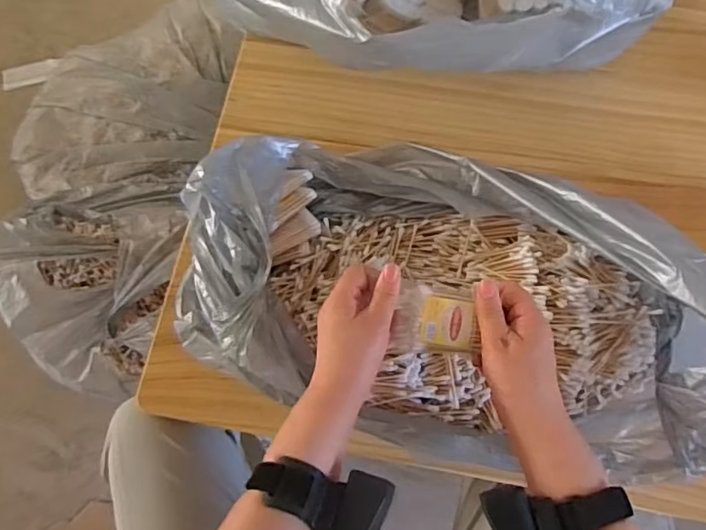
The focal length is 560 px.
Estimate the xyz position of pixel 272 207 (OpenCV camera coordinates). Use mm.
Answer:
(-84, -60, 590)

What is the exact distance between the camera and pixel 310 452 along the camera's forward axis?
16.12 inches

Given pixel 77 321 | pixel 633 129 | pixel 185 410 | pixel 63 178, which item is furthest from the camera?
pixel 63 178

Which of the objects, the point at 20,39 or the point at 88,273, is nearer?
the point at 88,273

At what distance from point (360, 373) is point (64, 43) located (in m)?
1.308

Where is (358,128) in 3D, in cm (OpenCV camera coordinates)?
(0.8, -17.1, 70.8)

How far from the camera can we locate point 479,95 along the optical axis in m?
0.726

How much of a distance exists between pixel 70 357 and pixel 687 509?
0.886m

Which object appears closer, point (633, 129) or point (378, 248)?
point (378, 248)

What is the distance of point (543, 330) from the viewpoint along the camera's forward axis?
459mm

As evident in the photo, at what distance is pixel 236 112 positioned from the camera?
0.711 metres

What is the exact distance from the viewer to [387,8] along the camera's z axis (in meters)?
0.624

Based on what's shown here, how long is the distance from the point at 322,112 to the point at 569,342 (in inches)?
15.98

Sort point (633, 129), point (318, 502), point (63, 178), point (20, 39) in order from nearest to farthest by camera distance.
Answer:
point (318, 502), point (633, 129), point (63, 178), point (20, 39)

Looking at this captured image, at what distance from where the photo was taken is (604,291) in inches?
22.35

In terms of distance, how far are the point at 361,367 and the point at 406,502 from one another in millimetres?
727

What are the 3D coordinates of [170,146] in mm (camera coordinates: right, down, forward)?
(-370, -239, 1156)

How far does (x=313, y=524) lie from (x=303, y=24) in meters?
0.405

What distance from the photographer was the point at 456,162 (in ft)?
1.988

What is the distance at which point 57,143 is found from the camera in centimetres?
115.2

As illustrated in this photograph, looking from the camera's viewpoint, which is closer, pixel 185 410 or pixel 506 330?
pixel 506 330

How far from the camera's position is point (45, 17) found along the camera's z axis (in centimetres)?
142.4

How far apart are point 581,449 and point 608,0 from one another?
15.81 inches
